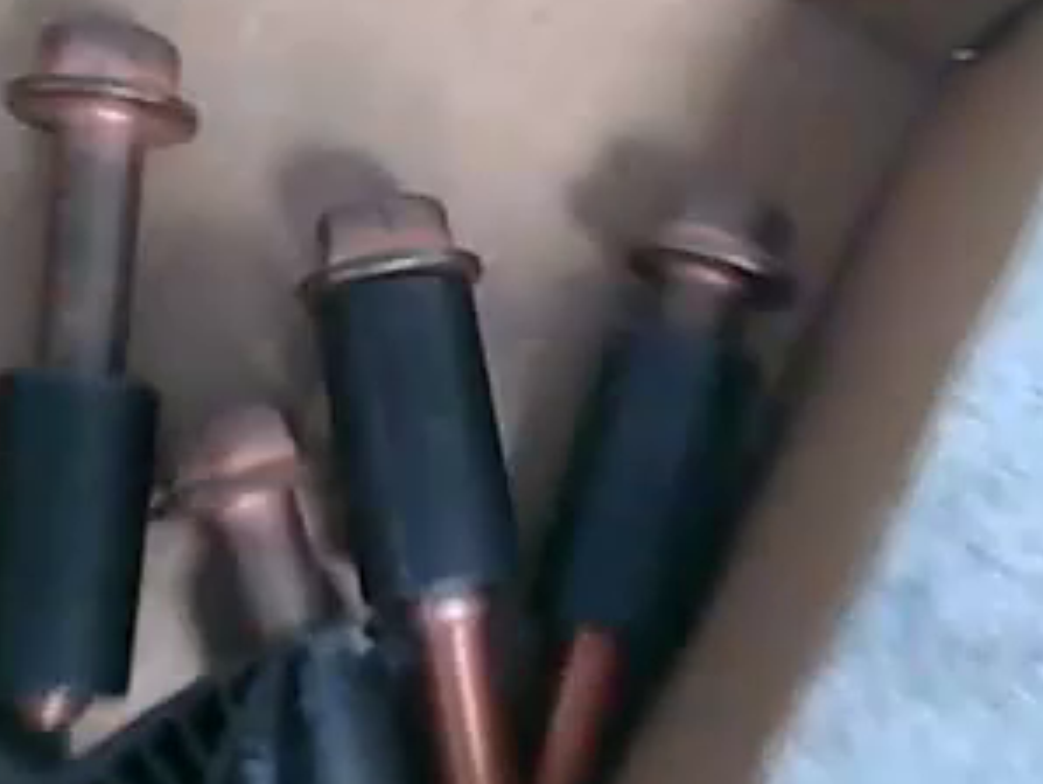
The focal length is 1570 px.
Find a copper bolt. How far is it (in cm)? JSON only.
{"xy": [106, 99], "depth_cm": 17.5}
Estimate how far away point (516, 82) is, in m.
0.192
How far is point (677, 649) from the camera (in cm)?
17.4
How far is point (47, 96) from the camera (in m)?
0.174
